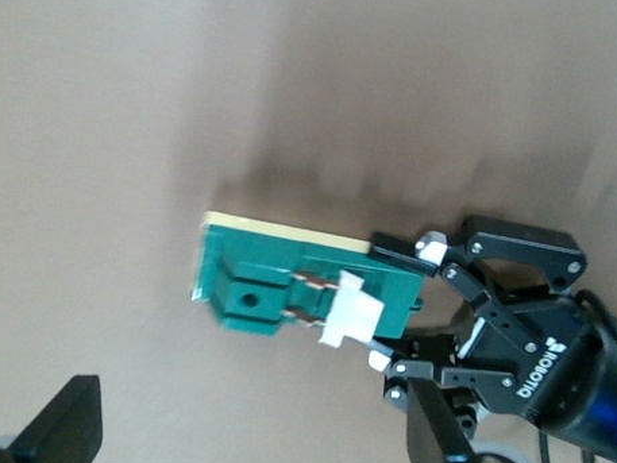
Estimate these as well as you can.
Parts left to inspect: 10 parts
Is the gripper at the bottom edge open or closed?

Open

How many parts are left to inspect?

10 parts

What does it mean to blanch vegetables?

Boil briefly, then chill in ice water

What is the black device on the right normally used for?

It is a robot gripper used for grasping and holding objects.

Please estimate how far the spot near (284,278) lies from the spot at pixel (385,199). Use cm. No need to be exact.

about 7 cm

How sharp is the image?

Slightly soft and grainy

